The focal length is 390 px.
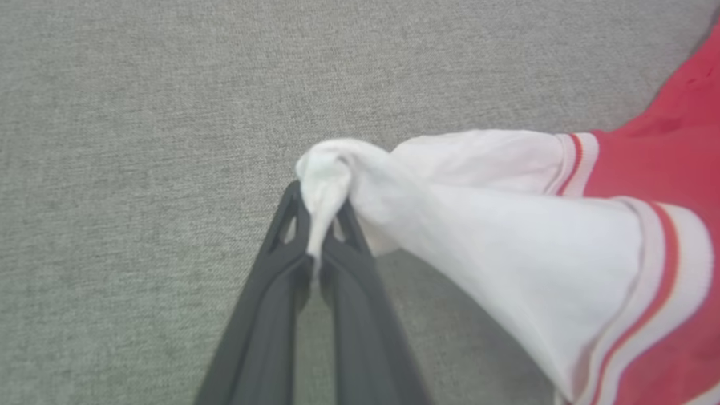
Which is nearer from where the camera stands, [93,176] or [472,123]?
[93,176]

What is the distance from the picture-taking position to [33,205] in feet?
0.45

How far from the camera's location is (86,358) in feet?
0.40

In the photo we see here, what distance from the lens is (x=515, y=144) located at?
15.2cm

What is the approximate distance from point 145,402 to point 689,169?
22.8 cm

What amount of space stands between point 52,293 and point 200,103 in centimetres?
9.1

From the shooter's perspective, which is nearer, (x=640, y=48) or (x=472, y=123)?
(x=472, y=123)

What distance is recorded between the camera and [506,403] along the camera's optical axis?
140 millimetres

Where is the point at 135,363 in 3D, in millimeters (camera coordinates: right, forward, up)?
(-72, 124, -52)

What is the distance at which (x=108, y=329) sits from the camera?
126mm

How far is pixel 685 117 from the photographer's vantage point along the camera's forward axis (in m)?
0.19

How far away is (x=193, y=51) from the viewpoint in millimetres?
178

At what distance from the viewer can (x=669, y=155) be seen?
0.17m

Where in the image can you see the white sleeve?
(459, 207)

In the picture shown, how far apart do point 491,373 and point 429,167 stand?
0.242 feet

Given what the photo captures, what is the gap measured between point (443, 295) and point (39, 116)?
0.18 metres

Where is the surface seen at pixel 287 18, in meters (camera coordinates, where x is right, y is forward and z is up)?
(-0.038, 0.194, 0.096)

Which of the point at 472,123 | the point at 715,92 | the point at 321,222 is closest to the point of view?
the point at 321,222
